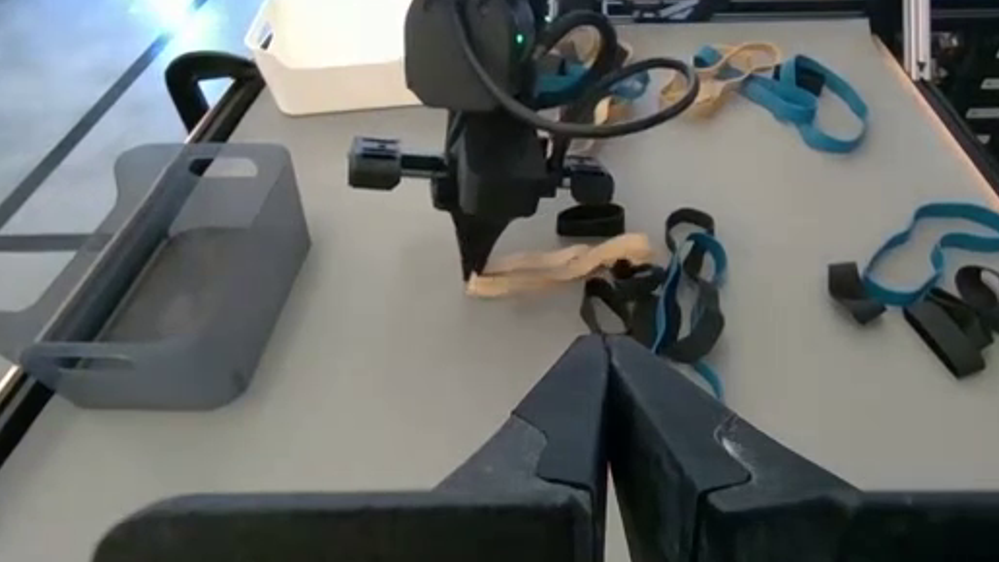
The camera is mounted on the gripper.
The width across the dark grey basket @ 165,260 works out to 21.0 centimetres.
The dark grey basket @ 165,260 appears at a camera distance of 50.1 centimetres.
